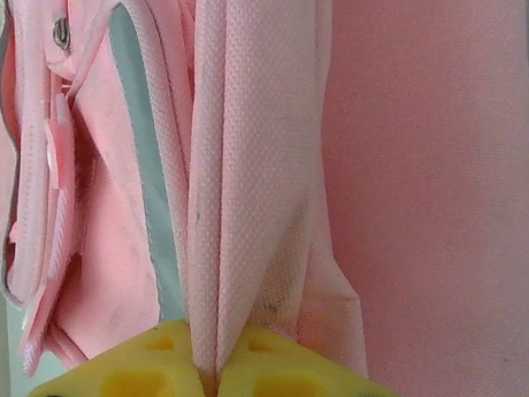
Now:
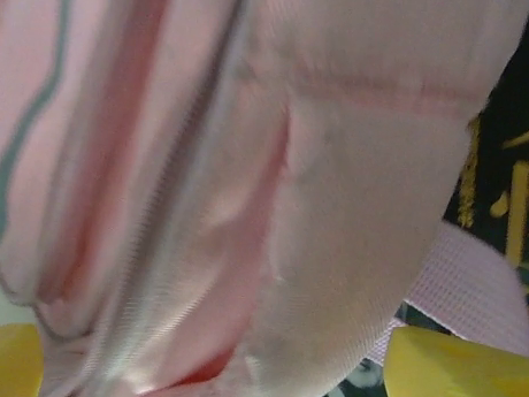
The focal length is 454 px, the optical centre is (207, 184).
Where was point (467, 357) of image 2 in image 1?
on the gripper
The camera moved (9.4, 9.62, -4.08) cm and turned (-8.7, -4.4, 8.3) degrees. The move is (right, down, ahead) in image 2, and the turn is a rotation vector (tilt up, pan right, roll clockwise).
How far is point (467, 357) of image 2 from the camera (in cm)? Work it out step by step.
Same point in image 1: it moves with the camera, so can't triangulate
Depth ≈ 7.6 cm
